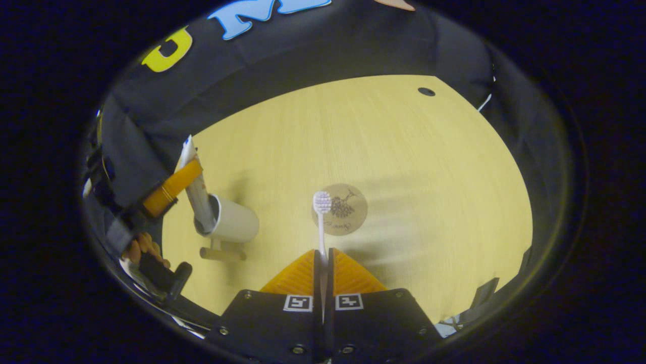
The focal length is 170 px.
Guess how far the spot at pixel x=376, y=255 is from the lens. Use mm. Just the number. 235
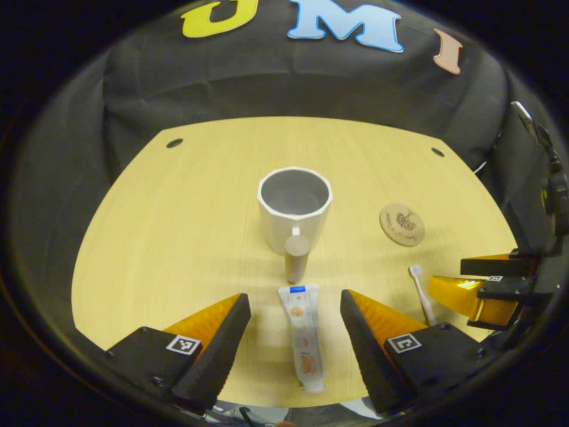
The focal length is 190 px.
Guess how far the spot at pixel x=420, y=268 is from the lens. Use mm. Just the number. 229
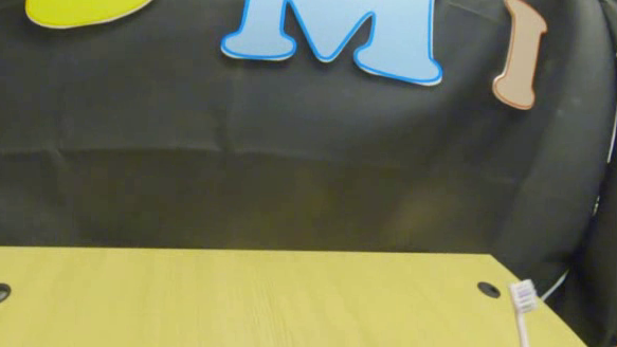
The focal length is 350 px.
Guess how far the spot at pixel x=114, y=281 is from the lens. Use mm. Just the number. 400
